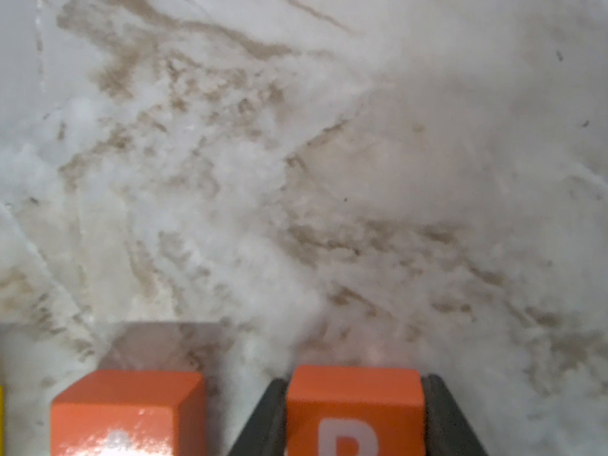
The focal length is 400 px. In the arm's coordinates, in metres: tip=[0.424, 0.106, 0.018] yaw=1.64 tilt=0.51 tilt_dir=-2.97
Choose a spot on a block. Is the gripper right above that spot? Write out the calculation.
Block: at (124, 435)
Spot straight below the gripper: (358, 400)
Offset right in the picture: about -0.049 m
Offset up in the picture: about -0.002 m
Picture right, in the arm's axes = (cos(yaw), sin(yaw)) = (cos(1.64), sin(1.64)) = (-0.069, 0.998)
Picture up, in the arm's axes = (-sin(yaw), cos(yaw)) = (-0.998, -0.069)
Move = offset right * picture right + offset up * picture up = -0.049 * (-0.069, 0.998) + (-0.002) * (-0.998, -0.069) = (0.005, -0.049) m
New position = tip + move = (0.424, 0.106) + (0.005, -0.049) = (0.429, 0.057) m
Distance to move = sqrt(0.005^2 + (-0.049)^2) = 0.049 m
Lined up (within 0.02 m)? 0.049 >= 0.02, so no
